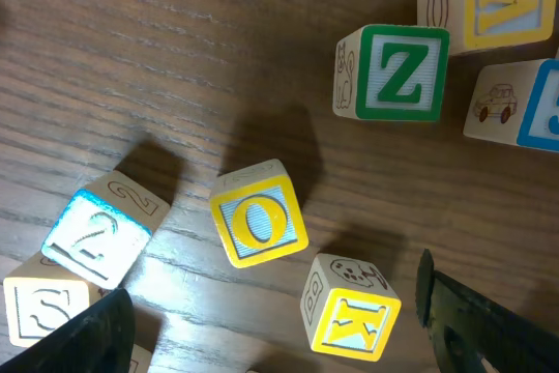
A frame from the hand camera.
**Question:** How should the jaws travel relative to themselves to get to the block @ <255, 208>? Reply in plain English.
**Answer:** 0.4 centimeters to the left, 1.3 centimeters up and 3.5 centimeters forward in the hand's frame.

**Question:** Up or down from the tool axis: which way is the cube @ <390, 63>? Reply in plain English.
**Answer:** To aim directly at the cube @ <390, 63>, the end effector must shift, in its own frame, up.

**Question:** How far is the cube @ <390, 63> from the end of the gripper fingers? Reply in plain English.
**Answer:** It measures 8.7 centimeters.

